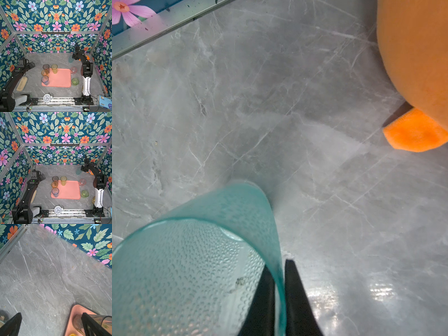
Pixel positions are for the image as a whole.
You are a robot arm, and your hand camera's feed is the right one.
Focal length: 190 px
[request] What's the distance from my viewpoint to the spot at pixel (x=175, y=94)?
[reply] roughly 20 cm
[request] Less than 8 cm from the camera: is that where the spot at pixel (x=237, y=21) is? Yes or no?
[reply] no
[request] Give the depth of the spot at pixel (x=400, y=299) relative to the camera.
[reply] roughly 18 cm
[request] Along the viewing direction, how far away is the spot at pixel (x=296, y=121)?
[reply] roughly 18 cm
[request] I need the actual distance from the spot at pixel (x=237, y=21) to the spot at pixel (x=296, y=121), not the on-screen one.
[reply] roughly 11 cm
